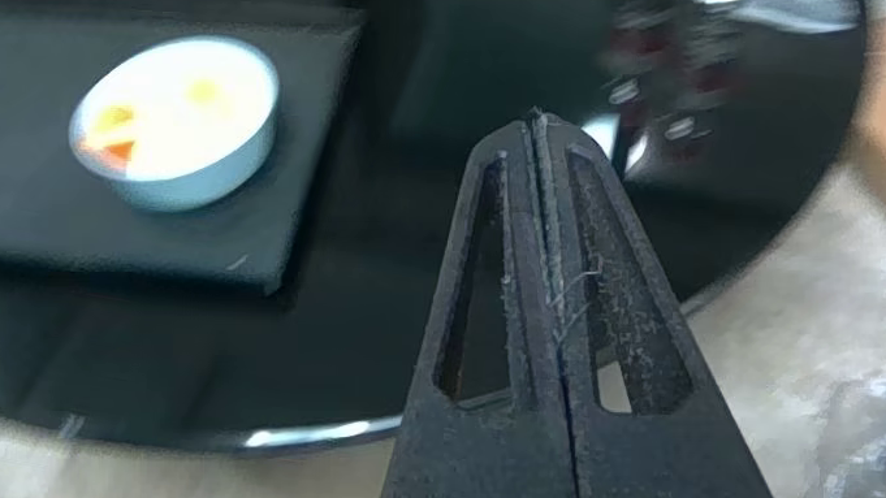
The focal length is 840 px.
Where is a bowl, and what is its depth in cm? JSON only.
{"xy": [172, 121], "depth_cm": 56.4}
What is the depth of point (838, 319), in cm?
100.5
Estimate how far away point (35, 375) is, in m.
0.456
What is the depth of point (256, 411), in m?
0.441
